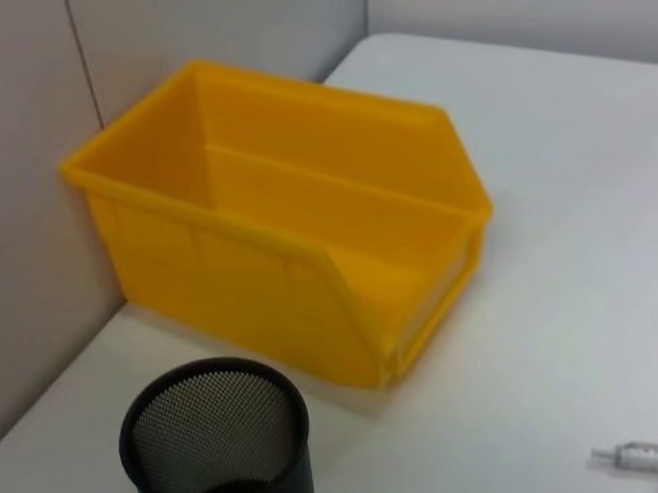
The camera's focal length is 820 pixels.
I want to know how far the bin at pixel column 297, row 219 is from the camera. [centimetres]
58 centimetres from the camera.

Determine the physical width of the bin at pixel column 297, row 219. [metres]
Close to 0.17 metres.

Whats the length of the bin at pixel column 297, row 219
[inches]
Around 10 inches long.

